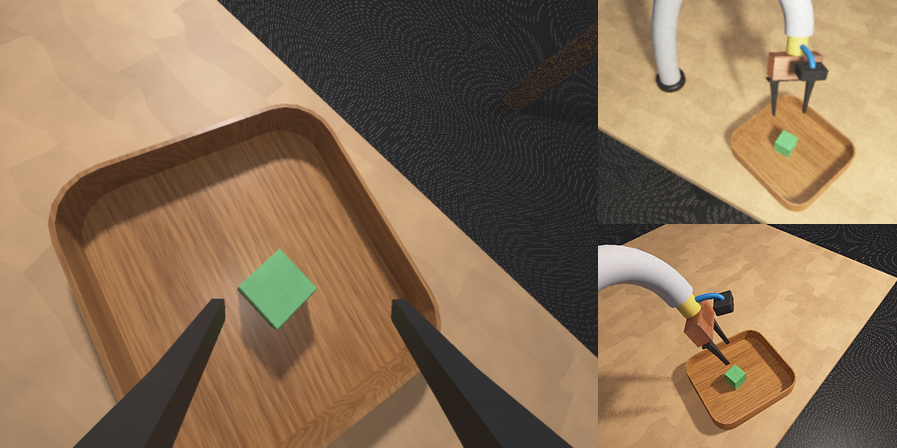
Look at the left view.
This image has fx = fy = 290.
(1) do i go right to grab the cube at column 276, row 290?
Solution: Nope
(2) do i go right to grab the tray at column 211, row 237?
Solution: Nope
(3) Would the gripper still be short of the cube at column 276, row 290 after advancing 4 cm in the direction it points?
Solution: Yep
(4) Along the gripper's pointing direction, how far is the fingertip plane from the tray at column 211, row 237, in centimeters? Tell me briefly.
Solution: The approach-axis offset between the TCP and the tray at column 211, row 237 is 14.5 cm.
